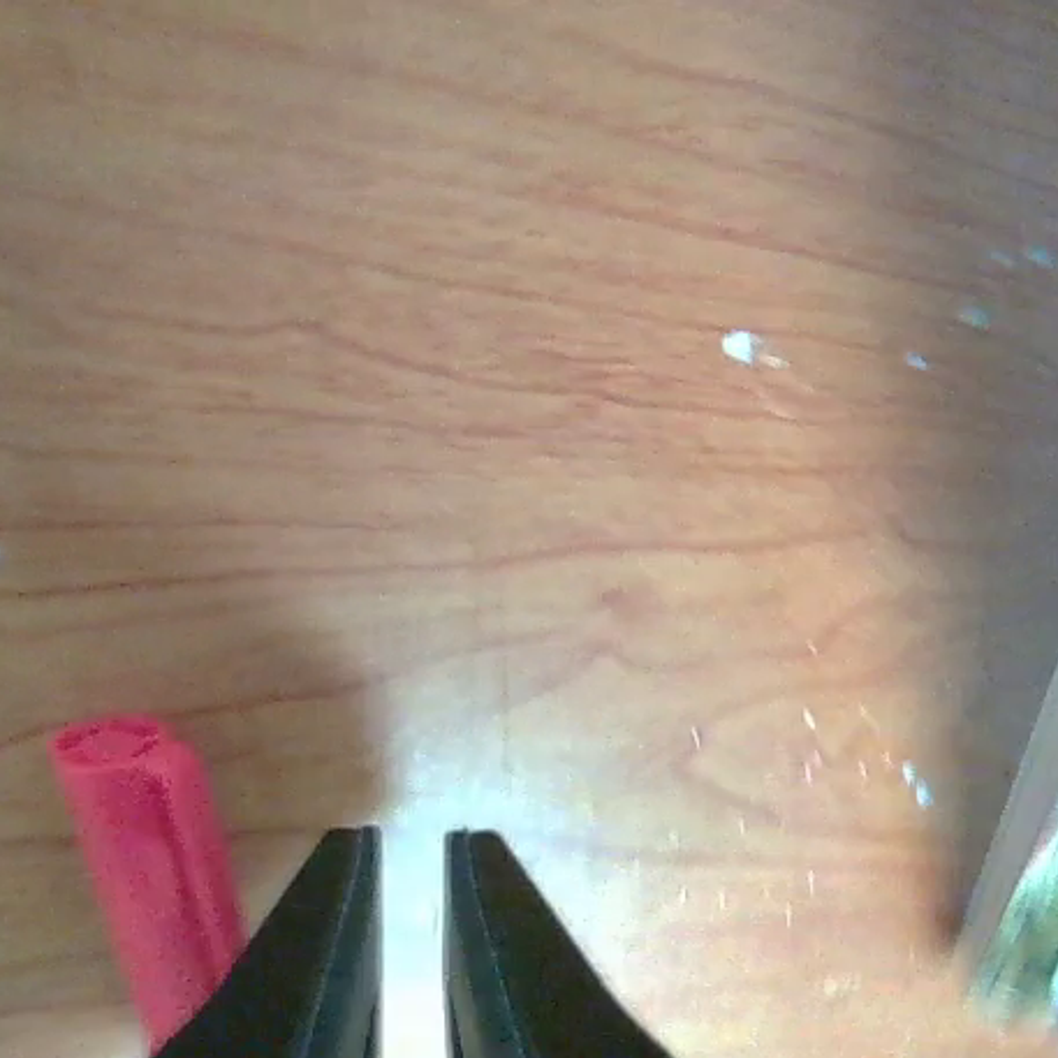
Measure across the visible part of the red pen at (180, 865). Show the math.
True span ≈ 1.3 cm
Edges: (98, 893), (227, 850)
Span in the image = sqrt((227 - 98)^2 + (893 - 850)^2) = 136 px
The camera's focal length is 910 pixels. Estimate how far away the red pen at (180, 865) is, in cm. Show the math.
Depth = focal length * true span / span in the image = 910 * 1.3 / 136 = 8.7 cm
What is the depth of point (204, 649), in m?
0.097
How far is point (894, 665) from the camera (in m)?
0.129
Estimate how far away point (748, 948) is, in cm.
12.7
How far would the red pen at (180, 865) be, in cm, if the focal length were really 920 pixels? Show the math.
Depth = focal length * true span / span in the image = 920 * 1.3 / 136 = 8.8 cm
